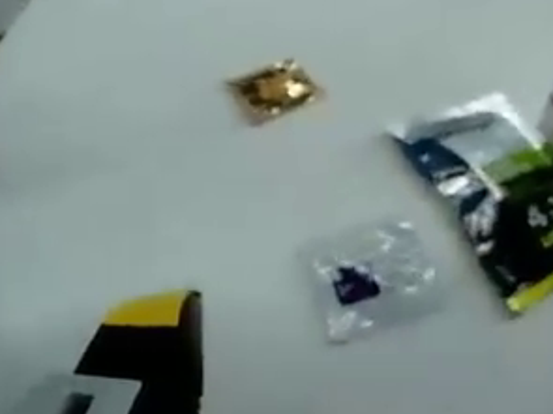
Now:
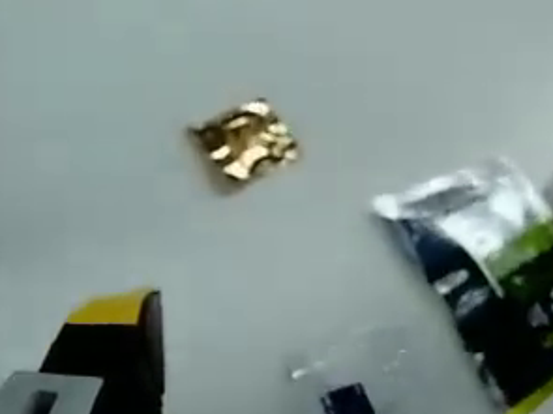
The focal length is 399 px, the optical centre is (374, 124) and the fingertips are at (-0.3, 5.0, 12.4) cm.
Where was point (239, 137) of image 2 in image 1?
[270, 85]
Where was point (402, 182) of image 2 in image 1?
[409, 112]
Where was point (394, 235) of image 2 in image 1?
[402, 150]
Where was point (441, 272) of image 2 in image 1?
[444, 178]
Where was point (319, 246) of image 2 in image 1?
[337, 160]
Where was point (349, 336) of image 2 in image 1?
[361, 229]
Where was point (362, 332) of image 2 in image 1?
[373, 225]
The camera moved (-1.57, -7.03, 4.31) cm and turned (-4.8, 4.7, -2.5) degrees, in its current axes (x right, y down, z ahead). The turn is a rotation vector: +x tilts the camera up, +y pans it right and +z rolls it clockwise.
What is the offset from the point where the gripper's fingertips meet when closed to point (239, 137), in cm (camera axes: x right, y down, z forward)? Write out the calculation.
In image 1: (270, 85)
Lens distortion: small
Corrected for the turn = (270, 85) rotated by (4.8, -4.7, 2.5) degrees = (235, 44)
Shift in y = 44 - 137 = -93 px
Pixels from centre = 44 - 124 = -80 px
Depth = (focal length × move down - pixels from centre × move ahead) / shift = (399 × (-7.03) - (-80) × 4.31) / (-93) = (-2804.97 - (-344.8)) / (-93) = -2460.17 / (-93) = 26.5 cm
Right of the camera ≈ -9.4 cm
Down from the camera ≈ 0.9 cm
From the fingertips = (right, down, depth) - fingertips = (-9.4, 0.9, 26.5) - (-0.3, 5.0, 12.4) = (-9.1, -4.1, 14.1) cm
Would closing now pinch that exact spot? no
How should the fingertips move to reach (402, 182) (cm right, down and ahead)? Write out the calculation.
In image 1: (409, 112)
Lens distortion: small
Corrected for the turn = (409, 112) rotated by (4.8, -4.7, 2.5) degrees = (378, 79)
Shift in y = 79 - 182 = -103 px
Pixels from centre = 79 - 124 = -45 px
Depth = (focal length × move down - pixels from centre × move ahead) / shift = (399 × (-7.03) - (-45) × 4.31) / (-103) = (-2804.97 - (-193.95)) / (-103) = -2611.02 / (-103) = 25.3 cm
Right of the camera = (x - centre x) × depth / focal length = (402 - 374) × 25.3 / 399 = 1.8 cm
Down from the camera = (y - centre y) × depth / focal length = (182 - 124) × 25.3 / 399 = 3.7 cm
From the fingertips = (right, down, depth) - fingertips = (1.8, 3.7, 25.3) - (-0.3, 5.0, 12.4) = (2.1, -1.3, 12.9) cm
Would closing now pinch that exact spot? no
